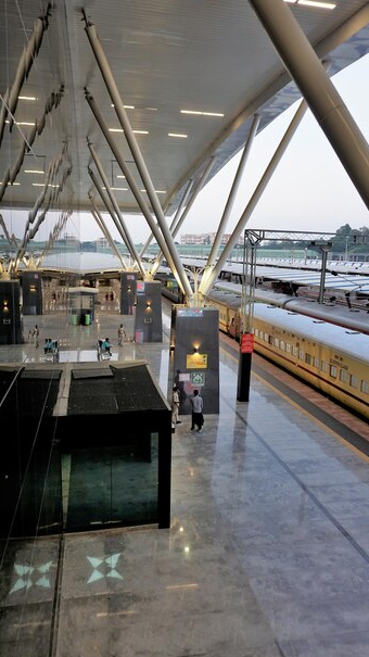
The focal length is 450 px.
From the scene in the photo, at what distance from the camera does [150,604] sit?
7.15 metres

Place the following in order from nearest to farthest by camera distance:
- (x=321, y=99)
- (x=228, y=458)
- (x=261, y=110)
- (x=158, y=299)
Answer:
(x=321, y=99), (x=228, y=458), (x=261, y=110), (x=158, y=299)

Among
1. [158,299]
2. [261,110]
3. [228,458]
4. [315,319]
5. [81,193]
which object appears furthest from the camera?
[81,193]

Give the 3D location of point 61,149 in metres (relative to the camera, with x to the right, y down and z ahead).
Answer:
(-3.00, -4.36, 10.95)

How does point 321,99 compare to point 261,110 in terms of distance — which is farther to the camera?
point 261,110

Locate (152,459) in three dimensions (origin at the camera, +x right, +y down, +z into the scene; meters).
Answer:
(-0.67, 2.76, 9.53)

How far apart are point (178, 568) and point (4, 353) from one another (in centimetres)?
635

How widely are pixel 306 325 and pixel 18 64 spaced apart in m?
18.4

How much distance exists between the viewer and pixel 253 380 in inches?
812

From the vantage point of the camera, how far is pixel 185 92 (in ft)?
51.4

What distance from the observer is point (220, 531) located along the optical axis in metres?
9.20

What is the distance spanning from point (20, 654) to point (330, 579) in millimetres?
6125

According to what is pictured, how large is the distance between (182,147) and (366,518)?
19389mm

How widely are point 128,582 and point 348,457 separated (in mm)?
7556

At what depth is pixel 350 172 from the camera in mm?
3917

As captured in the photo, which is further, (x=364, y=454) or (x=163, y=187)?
(x=163, y=187)

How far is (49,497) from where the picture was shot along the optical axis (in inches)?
282

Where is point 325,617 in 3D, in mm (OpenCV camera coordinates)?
(2175, 4465, 7008)

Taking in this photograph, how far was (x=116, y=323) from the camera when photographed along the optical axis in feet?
125

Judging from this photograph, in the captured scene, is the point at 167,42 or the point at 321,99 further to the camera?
the point at 167,42

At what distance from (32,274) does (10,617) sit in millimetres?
2935

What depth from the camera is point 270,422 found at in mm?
15420

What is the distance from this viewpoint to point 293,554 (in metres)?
8.57
